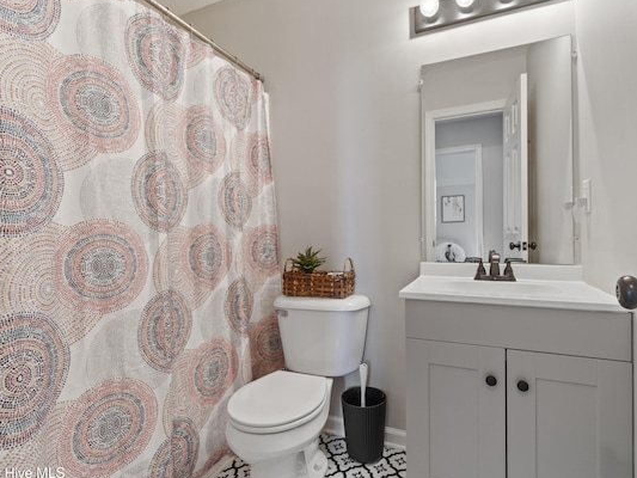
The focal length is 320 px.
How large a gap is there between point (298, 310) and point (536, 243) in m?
1.12

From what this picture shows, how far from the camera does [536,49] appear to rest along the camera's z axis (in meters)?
1.33

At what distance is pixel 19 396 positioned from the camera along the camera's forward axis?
36.0 inches

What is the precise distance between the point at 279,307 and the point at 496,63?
152 centimetres

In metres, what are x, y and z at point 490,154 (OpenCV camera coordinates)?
(0.79, -0.38, 1.43)

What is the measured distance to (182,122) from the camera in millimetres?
1418

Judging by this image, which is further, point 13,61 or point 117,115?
point 117,115

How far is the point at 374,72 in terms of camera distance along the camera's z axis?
5.43ft

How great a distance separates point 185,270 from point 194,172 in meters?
0.43

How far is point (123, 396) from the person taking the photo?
1149mm

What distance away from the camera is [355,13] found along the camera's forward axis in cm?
168

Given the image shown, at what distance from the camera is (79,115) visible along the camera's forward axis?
1.07 m

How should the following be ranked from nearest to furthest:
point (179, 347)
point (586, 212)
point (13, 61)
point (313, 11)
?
point (13, 61)
point (586, 212)
point (179, 347)
point (313, 11)

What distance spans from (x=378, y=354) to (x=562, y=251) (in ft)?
3.16

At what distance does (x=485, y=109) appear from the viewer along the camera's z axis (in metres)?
1.43

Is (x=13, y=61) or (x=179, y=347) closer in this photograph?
(x=13, y=61)

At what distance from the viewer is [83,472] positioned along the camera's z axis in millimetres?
1042

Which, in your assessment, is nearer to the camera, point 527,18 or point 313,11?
point 527,18

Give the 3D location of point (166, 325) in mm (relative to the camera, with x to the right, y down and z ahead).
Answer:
(-587, 339, 1305)

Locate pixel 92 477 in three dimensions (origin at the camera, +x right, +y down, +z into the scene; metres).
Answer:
(-0.70, 0.75, 1.06)

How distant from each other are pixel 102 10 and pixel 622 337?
1.88 metres

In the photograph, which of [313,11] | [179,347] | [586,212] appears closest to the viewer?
[586,212]

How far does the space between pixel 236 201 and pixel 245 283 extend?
43 centimetres
